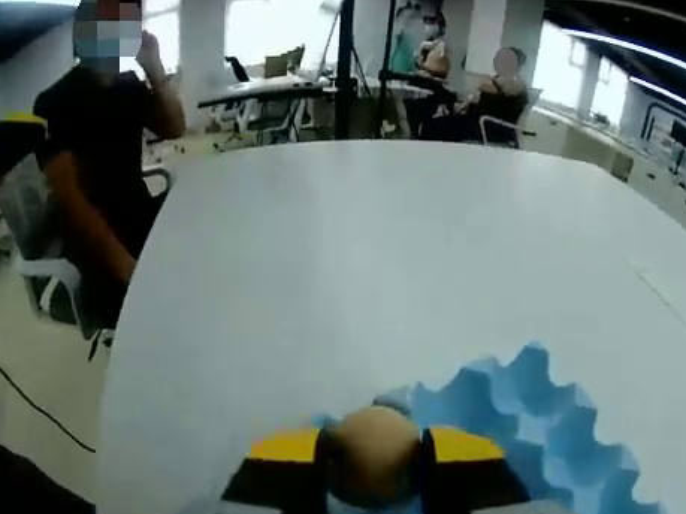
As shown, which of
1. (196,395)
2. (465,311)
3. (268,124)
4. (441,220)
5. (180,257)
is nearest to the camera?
(196,395)

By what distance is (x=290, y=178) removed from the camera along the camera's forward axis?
0.43 meters

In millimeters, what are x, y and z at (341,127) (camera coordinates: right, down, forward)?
(-9, -327, 746)

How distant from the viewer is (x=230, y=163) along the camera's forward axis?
1.623ft

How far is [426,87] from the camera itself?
2094mm

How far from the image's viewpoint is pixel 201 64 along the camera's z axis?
3.31 meters

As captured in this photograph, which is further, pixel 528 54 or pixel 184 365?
pixel 528 54

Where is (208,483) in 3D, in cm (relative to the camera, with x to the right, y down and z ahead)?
(-7.4, 11.4, 12.1)

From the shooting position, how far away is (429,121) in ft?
7.03

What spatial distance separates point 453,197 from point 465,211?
1.47 inches

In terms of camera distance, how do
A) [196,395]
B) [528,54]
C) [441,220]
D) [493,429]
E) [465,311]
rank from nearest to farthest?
1. [493,429]
2. [196,395]
3. [465,311]
4. [441,220]
5. [528,54]

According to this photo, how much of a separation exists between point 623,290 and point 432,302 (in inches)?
10.00

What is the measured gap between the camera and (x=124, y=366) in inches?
6.90

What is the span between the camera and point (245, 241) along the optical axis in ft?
0.99

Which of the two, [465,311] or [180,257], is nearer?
[465,311]

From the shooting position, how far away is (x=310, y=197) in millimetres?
383

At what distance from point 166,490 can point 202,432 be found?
4.3 cm

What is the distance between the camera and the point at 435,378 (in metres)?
0.18

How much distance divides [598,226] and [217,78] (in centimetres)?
442.5

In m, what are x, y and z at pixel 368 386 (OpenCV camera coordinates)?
(0.014, 0.078, 0.177)

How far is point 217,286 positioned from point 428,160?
0.43 metres

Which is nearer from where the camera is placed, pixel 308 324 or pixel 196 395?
pixel 196 395

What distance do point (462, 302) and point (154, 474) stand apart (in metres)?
0.25
